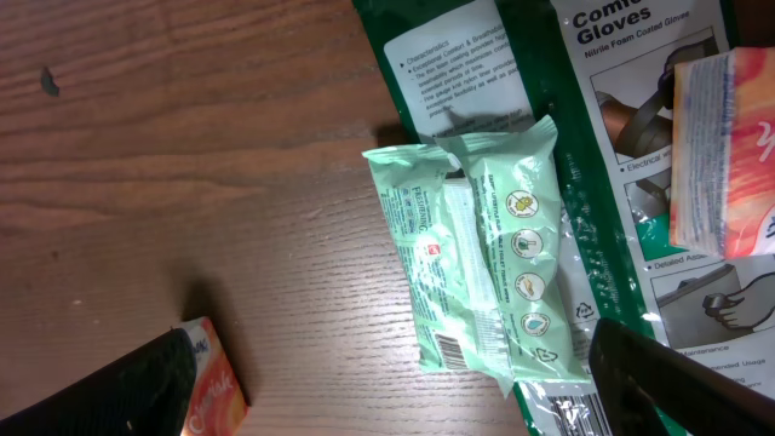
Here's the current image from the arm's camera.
In the hand cam, gripper up or down to aim squarely at the red-orange packet at (723, 154)?
Options: up | down
-> up
how much do we translate the arm in the plane at right angles to the fingers to target the small orange packet at (208, 390)
Options: 103 mm to the right; 116 mm up | 103 mm to the right; 116 mm down | 103 mm to the left; 116 mm down | 103 mm to the left; 116 mm up
-> 103 mm to the left; 116 mm down
pointing line of jaws within 30 mm of the pale green wipes packet at (481, 257)
Options: No | Yes
-> No
Is it a move to the right to line the TCP up with the red-orange packet at (723, 154)?
Options: Yes | No
-> Yes
fingertips to the pale green wipes packet at (481, 257), forward component along the approach axis only?
Options: 78 mm | 115 mm
-> 78 mm
How far ahead, along the approach direction, is the small orange packet at (208, 390) from the gripper fingers?
Options: 92 mm | 46 mm | 187 mm | 378 mm
-> 92 mm
